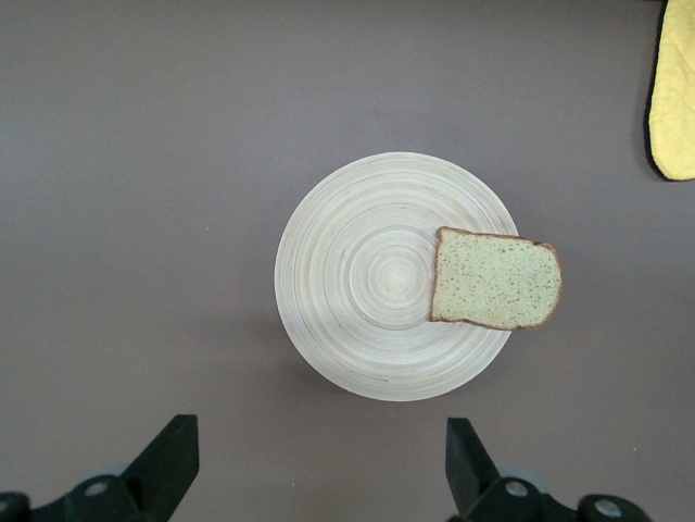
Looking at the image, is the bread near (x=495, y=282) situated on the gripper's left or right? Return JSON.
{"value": "right"}
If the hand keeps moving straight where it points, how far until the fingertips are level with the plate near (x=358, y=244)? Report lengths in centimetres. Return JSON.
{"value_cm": 36.6}
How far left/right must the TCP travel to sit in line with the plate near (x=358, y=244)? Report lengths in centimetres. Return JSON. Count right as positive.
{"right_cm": 1.9}
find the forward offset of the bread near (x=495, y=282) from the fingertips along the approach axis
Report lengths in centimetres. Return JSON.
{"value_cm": 32.2}
